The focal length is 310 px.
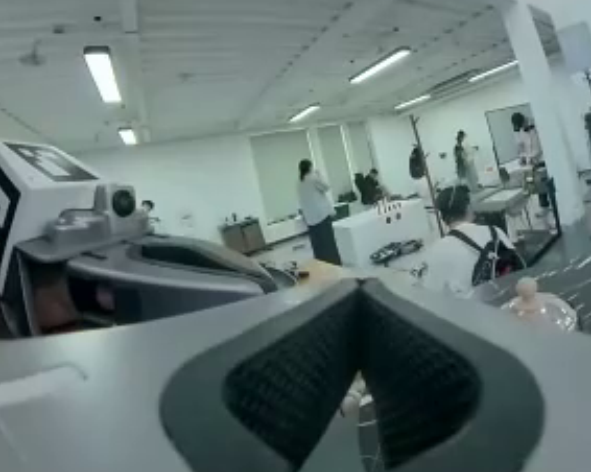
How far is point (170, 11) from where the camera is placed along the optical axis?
7.029 ft

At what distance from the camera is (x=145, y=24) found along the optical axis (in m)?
2.262

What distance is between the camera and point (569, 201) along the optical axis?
92.80 inches

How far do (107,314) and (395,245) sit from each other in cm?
501.7

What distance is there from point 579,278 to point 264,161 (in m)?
5.363

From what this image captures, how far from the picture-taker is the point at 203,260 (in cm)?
21.8

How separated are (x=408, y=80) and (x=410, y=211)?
7.265 ft

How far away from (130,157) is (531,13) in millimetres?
6713

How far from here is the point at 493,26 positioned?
10.223ft

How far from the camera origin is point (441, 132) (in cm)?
461.4

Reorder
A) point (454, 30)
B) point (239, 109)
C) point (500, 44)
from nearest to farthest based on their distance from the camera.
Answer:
point (454, 30)
point (500, 44)
point (239, 109)

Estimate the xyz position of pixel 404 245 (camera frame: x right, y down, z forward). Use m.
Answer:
(1.672, 0.202, 4.885)

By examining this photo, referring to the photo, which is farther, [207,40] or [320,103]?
[320,103]

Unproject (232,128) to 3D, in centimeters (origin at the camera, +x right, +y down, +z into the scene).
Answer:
(-119.0, -187.7, 559.2)

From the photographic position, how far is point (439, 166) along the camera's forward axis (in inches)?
186.40

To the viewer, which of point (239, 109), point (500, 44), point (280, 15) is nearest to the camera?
point (280, 15)

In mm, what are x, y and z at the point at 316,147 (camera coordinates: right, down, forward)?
(327, -1492, 5290)

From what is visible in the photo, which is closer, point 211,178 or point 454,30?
point 454,30

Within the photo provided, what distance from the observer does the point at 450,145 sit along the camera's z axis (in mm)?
4551

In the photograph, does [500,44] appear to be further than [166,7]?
Yes

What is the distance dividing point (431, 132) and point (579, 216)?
295.0 centimetres

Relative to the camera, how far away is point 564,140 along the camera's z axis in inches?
88.28

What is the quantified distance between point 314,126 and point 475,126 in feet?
8.939
